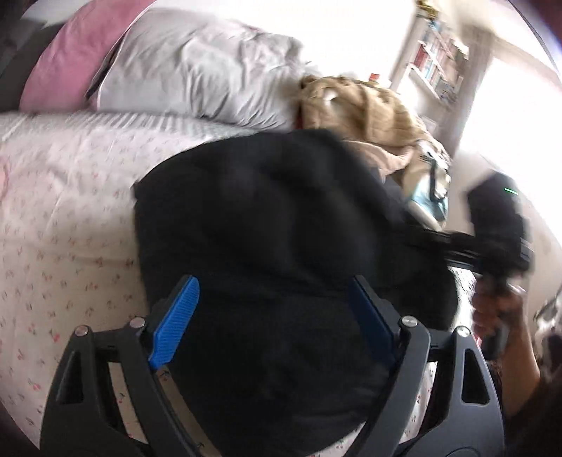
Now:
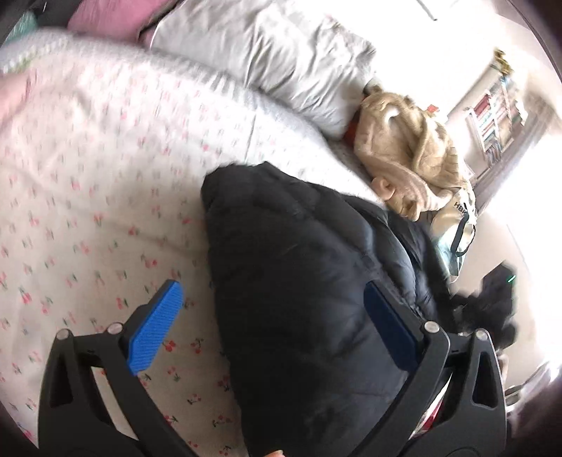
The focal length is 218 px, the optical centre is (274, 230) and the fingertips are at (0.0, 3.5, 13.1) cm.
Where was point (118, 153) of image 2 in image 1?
[101, 207]
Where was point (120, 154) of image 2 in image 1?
[102, 208]
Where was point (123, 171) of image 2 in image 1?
[109, 220]
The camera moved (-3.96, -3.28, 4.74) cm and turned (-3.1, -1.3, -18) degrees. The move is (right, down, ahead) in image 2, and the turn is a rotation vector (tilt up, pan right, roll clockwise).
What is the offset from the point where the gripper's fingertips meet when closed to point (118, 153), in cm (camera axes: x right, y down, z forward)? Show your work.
Match in image 1: (101, 207)
Lens distortion: too large to triangulate
Depth by eye: about 22.0 cm
Right of the camera: about -20.6 cm
Down from the camera: about -10.2 cm
Offset = (right, down, depth) - fingertips = (-20.6, -10.2, 22.0) - (0.0, 3.5, 13.1) = (-20.6, -13.7, 8.9) cm
Would the fingertips close on that exact spot? no
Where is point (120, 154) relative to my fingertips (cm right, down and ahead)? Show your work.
Match in image 1: (102, 208)
Lens distortion: too large to triangulate
Depth by eye: about 22.1 cm
Right of the camera: about -20.3 cm
Down from the camera: about -10.0 cm
Offset = (right, down, depth) - fingertips = (-20.3, -10.0, 22.1) - (0.0, 3.5, 13.1) = (-20.3, -13.5, 9.0) cm
Would the fingertips close on that exact spot? no
